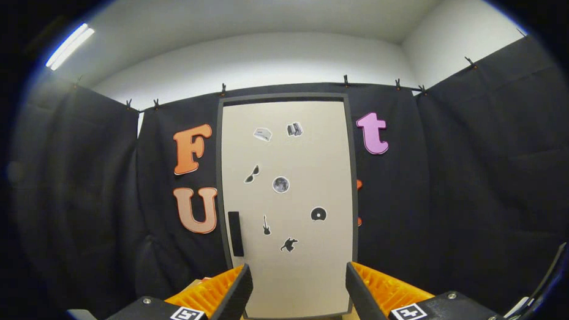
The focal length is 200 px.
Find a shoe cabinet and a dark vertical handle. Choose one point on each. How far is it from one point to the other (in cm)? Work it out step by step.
Shoe cabinet: pixel (287, 206), depth ≈ 50.0 cm
Dark vertical handle: pixel (235, 234), depth ≈ 47.3 cm
Offset across the image ≈ 15.3 cm
Depth offset = 50.0 - 47.3 = 2.7 cm
Straight-line distance = √(offset across the image² + depth offset²) = √(15.3² + 2.7²) = 15.5 cm
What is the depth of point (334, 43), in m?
1.341
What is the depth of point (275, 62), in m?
1.314
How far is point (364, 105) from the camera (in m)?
1.060
